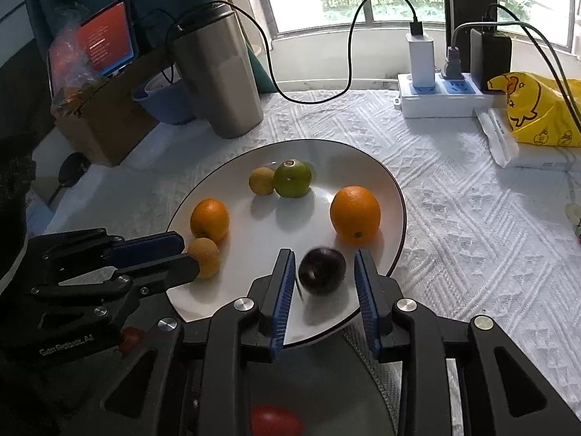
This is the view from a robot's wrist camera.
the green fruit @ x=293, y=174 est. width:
3.0 centimetres
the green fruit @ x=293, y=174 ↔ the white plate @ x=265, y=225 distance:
4.6 centimetres
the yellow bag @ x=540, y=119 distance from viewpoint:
14.9 centimetres
